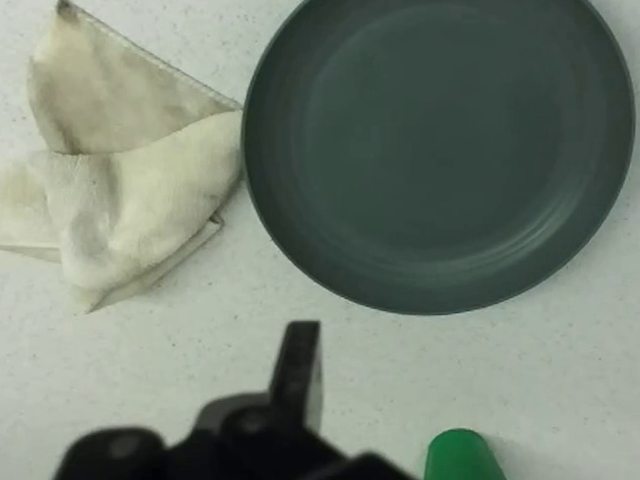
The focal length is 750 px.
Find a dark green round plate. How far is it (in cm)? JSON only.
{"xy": [437, 127], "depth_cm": 50.0}
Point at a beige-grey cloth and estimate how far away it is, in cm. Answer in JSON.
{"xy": [107, 203], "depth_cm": 48.6}
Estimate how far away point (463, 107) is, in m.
0.49
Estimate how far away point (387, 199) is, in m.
0.52
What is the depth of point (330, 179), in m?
0.51
